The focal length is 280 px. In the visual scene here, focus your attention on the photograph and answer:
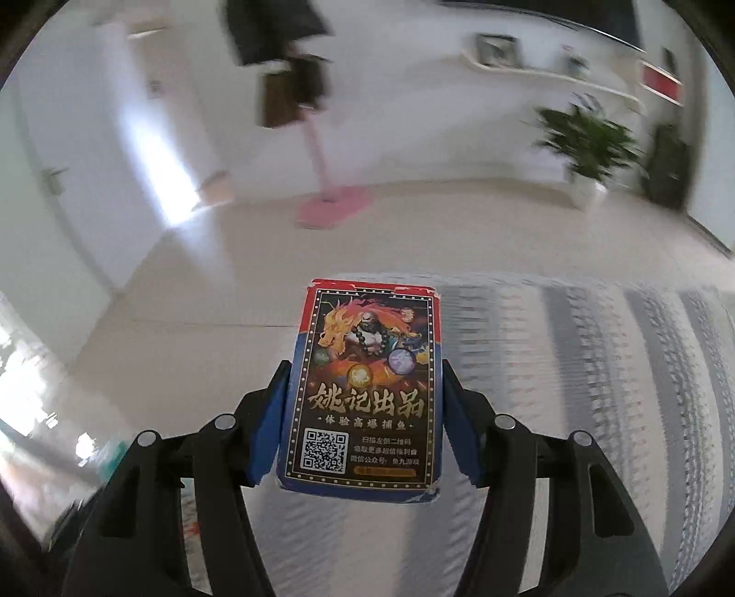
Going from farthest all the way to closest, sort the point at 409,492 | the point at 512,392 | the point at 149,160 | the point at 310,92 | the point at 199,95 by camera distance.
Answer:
the point at 149,160
the point at 199,95
the point at 310,92
the point at 512,392
the point at 409,492

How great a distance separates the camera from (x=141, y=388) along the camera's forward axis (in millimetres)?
784

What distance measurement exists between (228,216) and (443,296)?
67.96 inches

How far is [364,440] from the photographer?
87 millimetres

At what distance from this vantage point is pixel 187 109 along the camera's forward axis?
1.99 m

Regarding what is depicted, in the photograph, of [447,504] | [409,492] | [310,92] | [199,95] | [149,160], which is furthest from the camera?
[149,160]

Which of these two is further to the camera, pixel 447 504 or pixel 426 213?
pixel 426 213

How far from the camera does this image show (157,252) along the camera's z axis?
5.135ft

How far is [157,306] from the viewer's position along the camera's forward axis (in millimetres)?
1116

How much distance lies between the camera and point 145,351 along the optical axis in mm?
919

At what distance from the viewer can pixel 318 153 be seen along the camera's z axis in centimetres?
109.6

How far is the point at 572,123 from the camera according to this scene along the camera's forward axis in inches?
30.01

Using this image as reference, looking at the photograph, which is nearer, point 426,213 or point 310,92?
point 310,92

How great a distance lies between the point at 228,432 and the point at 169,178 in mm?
2519

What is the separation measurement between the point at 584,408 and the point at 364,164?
4.673 feet

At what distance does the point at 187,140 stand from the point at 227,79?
64.21 inches

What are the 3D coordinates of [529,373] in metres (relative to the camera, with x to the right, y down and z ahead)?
(0.144, 0.067, 0.216)

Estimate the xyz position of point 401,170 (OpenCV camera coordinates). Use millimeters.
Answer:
(176, -659, 1343)

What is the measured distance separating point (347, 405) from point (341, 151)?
1456mm

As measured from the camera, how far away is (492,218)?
1047mm

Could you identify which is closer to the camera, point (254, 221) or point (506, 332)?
point (506, 332)

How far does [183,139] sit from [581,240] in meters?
3.25

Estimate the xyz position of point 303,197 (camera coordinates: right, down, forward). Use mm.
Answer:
(-359, -570, 1503)
